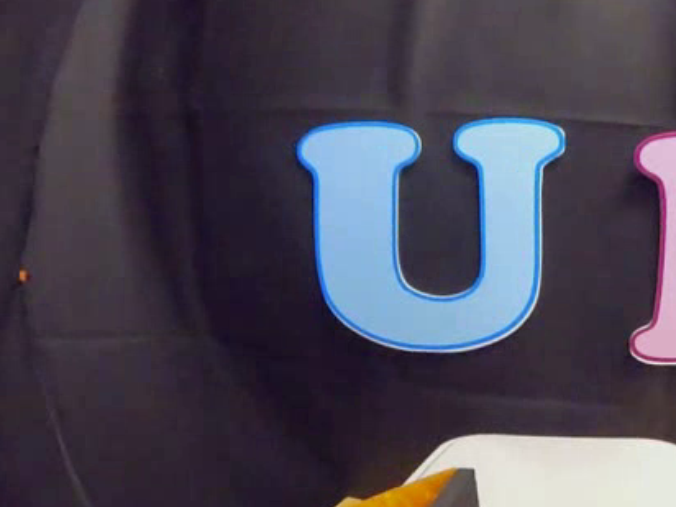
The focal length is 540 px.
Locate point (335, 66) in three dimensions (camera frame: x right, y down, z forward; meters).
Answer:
(-0.021, -0.271, 0.660)

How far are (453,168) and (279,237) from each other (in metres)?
0.261

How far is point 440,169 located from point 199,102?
1.328 feet

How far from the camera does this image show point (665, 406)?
0.526 meters

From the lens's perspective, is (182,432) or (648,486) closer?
(648,486)

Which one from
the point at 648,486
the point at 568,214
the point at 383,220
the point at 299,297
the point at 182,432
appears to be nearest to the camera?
the point at 648,486

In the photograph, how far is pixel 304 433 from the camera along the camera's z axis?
2.539 ft

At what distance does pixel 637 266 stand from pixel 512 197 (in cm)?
17.3

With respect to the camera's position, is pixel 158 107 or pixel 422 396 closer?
pixel 422 396

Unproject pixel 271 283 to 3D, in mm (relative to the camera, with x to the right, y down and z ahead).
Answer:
(-96, 46, 738)

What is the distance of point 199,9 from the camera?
2.492ft

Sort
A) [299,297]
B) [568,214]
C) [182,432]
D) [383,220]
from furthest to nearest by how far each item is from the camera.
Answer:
[182,432], [299,297], [383,220], [568,214]

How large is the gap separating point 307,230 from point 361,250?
85 millimetres

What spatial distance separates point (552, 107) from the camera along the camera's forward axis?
548 mm

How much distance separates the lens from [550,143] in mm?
548

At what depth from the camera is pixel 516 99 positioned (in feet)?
1.857

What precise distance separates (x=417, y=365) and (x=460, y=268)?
160mm

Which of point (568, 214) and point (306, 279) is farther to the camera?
point (306, 279)

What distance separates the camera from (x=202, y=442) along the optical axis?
0.831m

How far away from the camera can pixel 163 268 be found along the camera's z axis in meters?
0.800

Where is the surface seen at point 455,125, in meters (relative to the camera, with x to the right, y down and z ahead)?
(0.134, -0.173, 0.598)

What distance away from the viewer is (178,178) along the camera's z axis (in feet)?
2.557

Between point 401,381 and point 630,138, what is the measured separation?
1.496 ft
